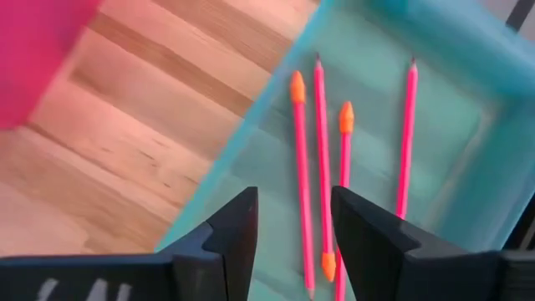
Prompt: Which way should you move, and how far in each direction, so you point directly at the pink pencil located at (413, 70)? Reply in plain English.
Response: You point straight at the pink pencil located at (413, 70) after moving 11.2 cm right and 3.8 cm up.

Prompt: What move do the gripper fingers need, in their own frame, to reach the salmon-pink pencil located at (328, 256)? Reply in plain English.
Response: Reaching the salmon-pink pencil located at (328, 256) means the fingers travel 3.6 cm right, 10.7 cm down and 8.6 cm forward.

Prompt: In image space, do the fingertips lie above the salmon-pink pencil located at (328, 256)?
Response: Yes.

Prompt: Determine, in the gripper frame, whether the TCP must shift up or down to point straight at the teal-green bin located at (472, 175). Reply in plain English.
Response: To aim directly at the teal-green bin located at (472, 175), the end effector must shift, in its own frame, down.

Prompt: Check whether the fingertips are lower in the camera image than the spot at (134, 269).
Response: No.

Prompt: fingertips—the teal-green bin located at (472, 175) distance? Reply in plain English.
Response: From the end effector fingertips to the teal-green bin it is 21.1 cm.

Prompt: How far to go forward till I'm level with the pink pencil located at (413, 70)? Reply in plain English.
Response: The pink pencil located at (413, 70) lies ahead of the gripper tips, along the gripper axis, by 15.0 cm.

